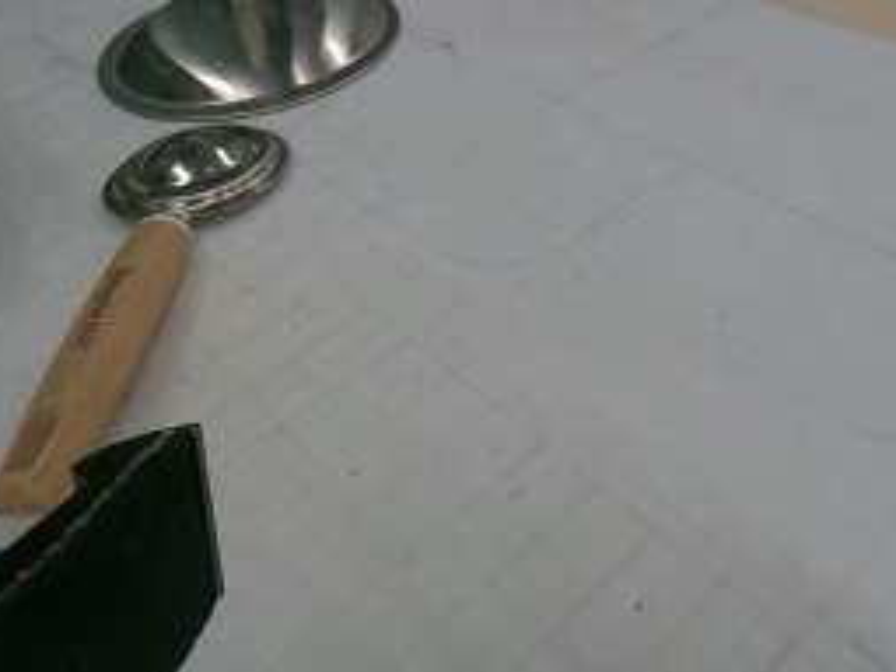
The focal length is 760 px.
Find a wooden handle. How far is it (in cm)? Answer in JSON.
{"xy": [64, 425], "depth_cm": 19.1}
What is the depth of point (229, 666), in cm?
17.3
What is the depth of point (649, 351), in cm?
22.5
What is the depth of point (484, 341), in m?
0.233
